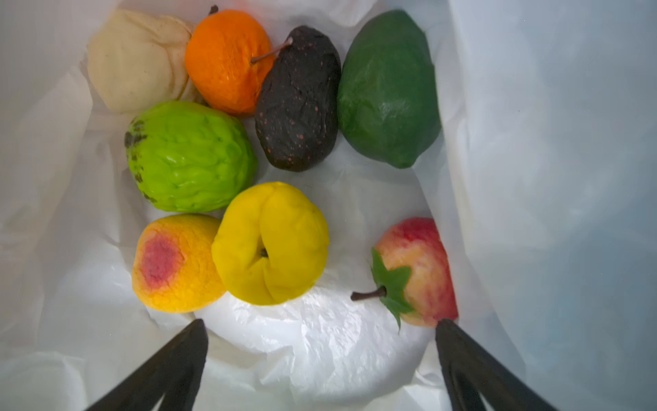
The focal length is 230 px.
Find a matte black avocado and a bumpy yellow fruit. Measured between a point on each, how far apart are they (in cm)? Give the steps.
Matte black avocado: at (297, 101), depth ≈ 13.1 cm
Bumpy yellow fruit: at (270, 246), depth ≈ 12.1 cm
Difference in the image plane ≈ 7.6 cm
Depth difference = 13.1 − 12.1 = 1.0 cm
Straight-line distance = √(difference in the image plane² + depth difference²) = √(7.6² + 1.0²) = 7.7 cm
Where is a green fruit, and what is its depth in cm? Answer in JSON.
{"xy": [192, 161], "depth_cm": 13.0}
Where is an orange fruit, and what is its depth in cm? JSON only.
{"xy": [229, 37], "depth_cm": 14.1}
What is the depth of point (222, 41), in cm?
13.9
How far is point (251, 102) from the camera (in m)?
0.16
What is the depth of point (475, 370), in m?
0.07
